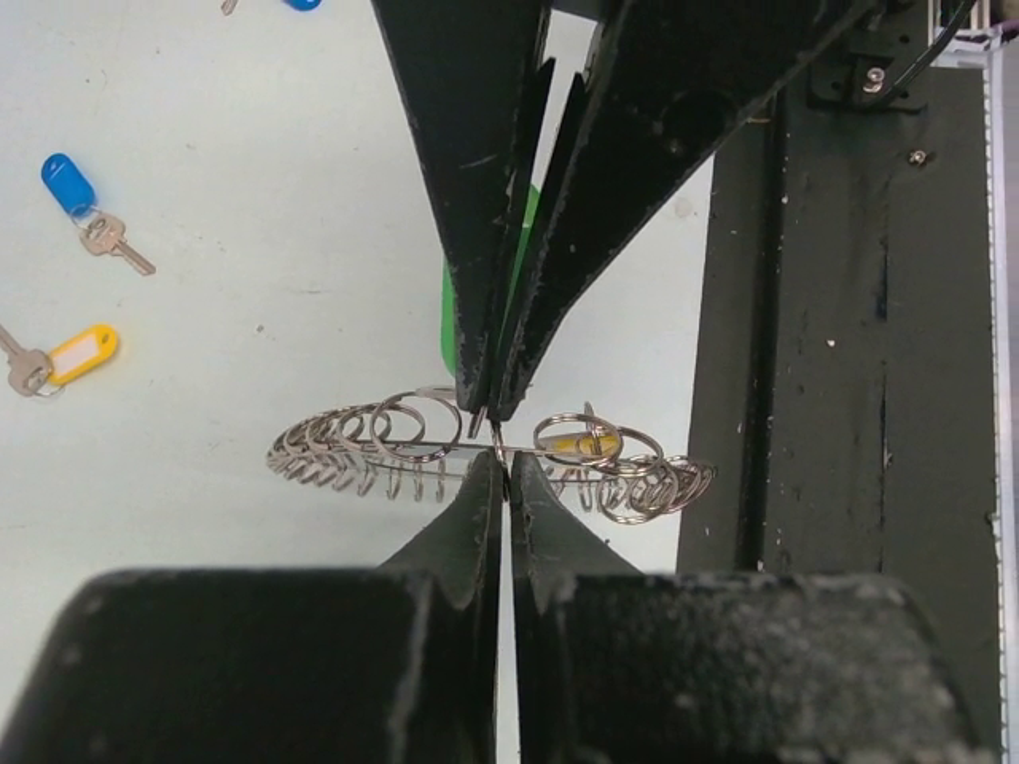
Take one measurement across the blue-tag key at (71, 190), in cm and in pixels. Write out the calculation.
Physical size ~ 4.4 cm
Endpoints: (49, 158), (89, 215)
Size in pixels = sqrt((89 - 49)**2 + (215 - 158)**2) = 70 px
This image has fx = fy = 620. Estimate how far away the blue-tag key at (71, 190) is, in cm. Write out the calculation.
Depth = focal length * physical size / size in pixels = 620 * 4.4 / 70 = 39.0 cm
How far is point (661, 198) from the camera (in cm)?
8.1
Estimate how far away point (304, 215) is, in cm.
37.4
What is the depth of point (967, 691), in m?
0.304
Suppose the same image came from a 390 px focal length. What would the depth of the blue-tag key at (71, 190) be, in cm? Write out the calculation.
Depth = focal length * physical size / size in pixels = 390 * 4.4 / 70 = 24.5 cm
